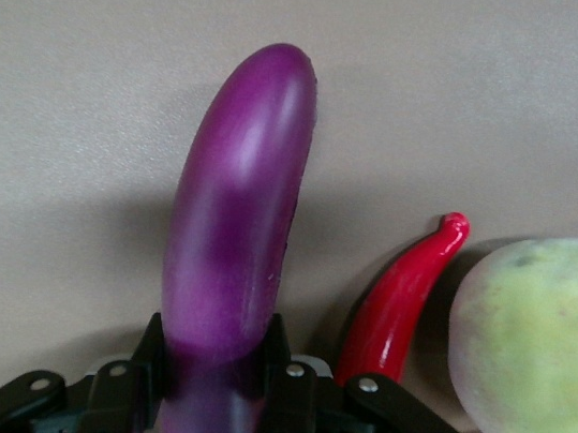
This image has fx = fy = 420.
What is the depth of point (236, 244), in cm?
11.1
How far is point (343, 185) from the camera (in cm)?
17.2
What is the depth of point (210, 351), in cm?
11.7
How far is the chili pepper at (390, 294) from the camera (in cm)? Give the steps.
Actual size ~ 2.0 cm
Edge pixels: (373, 286), (421, 309)
Size in pixels = sqrt((421 - 373)**2 + (309 - 286)**2) = 53 px
Depth = focal length * actual size / size in pixels = 420 * 2.0 / 53 = 15.8 cm
